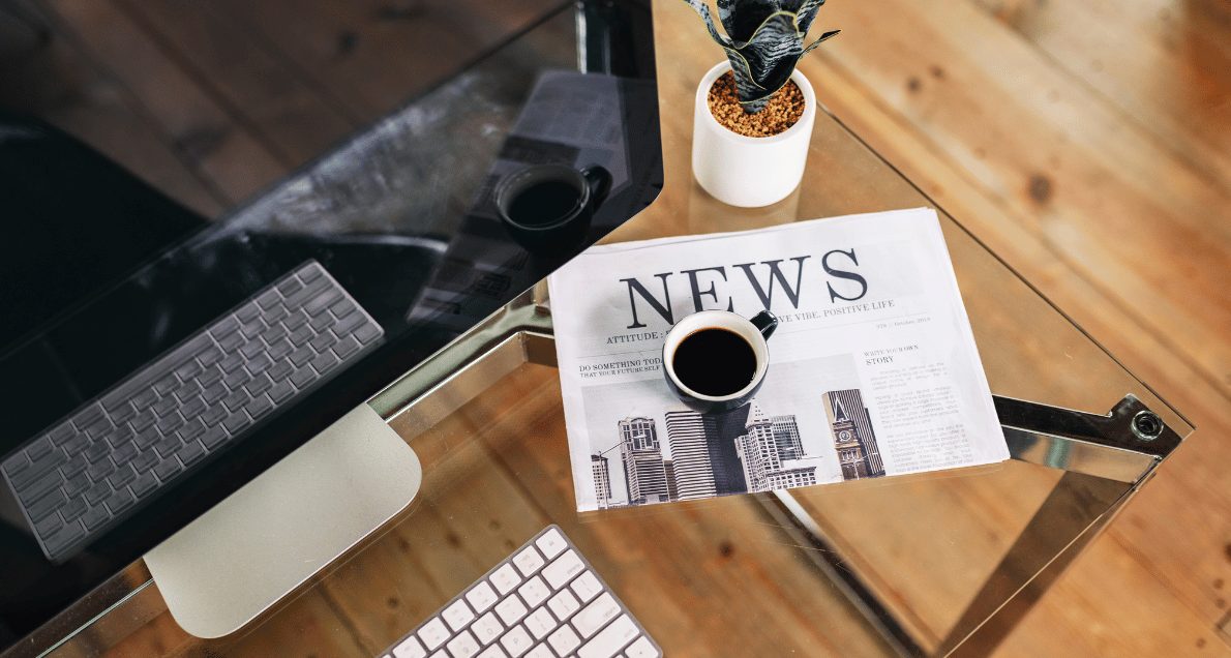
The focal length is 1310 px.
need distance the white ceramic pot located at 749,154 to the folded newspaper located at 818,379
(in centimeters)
17.2 centimeters.
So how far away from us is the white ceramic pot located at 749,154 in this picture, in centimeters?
96.4 centimeters.
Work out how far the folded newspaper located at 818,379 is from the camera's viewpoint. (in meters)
0.952 meters.
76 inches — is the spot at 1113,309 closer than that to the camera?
Yes.
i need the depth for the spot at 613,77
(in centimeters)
88.6 centimeters.
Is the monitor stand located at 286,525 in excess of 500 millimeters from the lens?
Yes.
